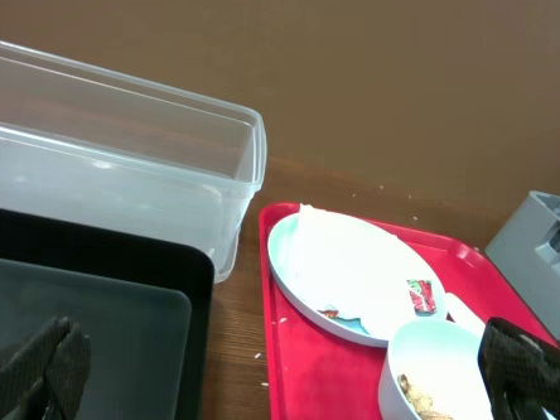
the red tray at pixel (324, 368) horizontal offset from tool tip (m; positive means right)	0.031
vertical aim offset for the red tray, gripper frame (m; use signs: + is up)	-0.185
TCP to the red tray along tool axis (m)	0.151
